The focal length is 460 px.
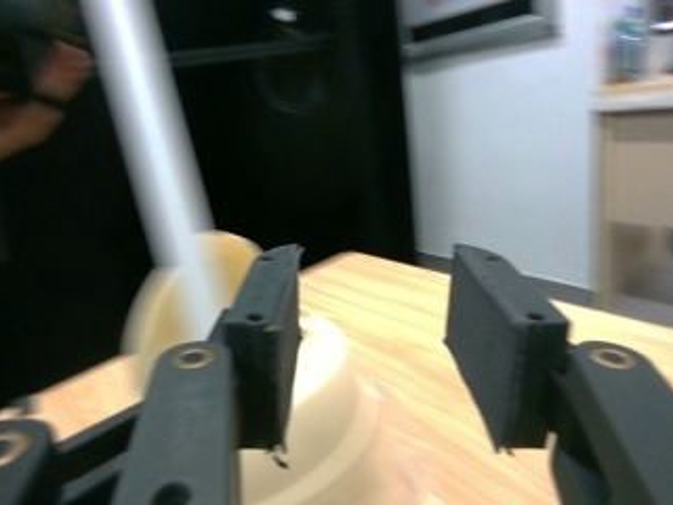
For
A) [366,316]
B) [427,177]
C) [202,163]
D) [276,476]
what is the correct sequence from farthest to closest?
[427,177] > [202,163] > [366,316] > [276,476]

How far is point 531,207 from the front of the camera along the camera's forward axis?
1.632 m

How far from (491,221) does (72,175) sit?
55.70 inches

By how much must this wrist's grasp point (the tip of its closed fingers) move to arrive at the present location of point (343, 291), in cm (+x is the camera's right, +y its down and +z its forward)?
(0.2, 5.1, 56.3)

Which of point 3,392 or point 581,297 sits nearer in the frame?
point 3,392

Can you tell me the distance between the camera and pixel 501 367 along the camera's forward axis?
0.256 feet

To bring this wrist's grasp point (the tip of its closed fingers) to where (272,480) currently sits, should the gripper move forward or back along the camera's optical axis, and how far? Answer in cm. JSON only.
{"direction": "forward", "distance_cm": 8.2}

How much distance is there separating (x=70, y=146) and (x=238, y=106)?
1.946ft

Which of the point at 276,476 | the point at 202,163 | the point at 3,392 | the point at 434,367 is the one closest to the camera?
the point at 276,476

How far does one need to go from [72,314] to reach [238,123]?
77.6 cm

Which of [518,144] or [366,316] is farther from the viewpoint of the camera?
[518,144]

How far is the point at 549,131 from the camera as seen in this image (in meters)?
1.488

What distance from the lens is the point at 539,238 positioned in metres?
1.652

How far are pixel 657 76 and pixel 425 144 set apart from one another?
31.14 inches

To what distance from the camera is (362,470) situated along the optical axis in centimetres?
21.1

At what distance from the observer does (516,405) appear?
7.5cm

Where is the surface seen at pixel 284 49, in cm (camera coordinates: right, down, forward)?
(-16.9, -66.5, 149.4)

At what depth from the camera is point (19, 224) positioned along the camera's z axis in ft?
3.267

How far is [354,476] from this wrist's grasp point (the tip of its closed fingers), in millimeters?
135

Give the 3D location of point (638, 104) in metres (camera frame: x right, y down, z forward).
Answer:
(0.853, -0.419, 1.280)

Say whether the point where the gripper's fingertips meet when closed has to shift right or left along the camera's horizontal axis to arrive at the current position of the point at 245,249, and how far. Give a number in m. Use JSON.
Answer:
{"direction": "left", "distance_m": 0.055}

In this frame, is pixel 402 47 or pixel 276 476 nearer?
pixel 276 476

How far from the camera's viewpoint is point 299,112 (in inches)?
62.71

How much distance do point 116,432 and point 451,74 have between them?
5.919ft

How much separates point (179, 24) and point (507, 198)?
1.238m

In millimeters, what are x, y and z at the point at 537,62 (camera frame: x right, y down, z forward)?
(636, -603, 1437)

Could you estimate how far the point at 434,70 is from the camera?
5.653ft
